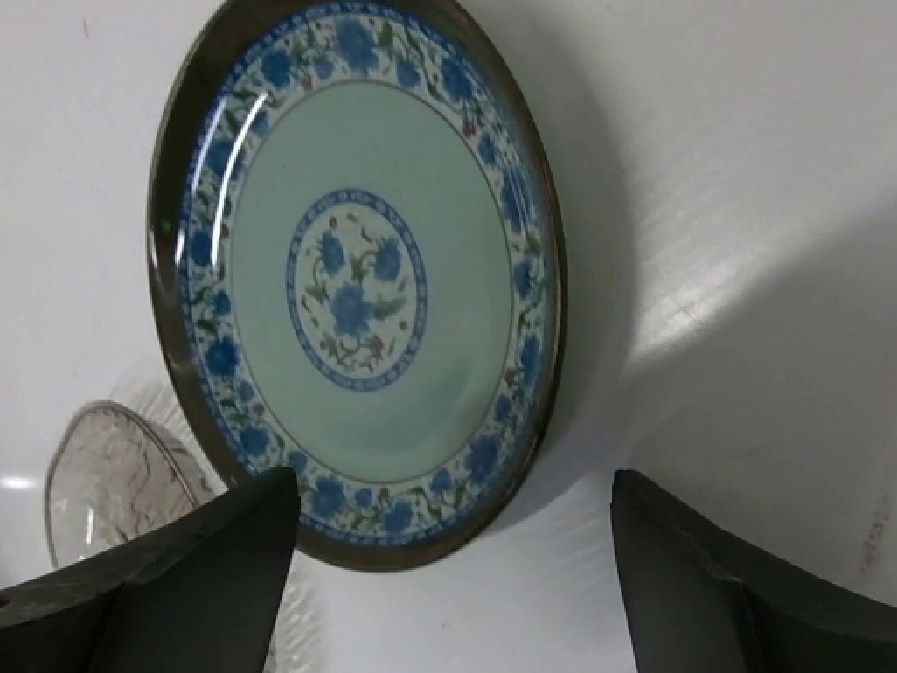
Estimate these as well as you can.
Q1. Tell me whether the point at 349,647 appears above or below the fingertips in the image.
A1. below

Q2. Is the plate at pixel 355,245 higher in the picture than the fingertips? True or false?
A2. true

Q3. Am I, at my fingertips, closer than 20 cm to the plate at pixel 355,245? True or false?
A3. true

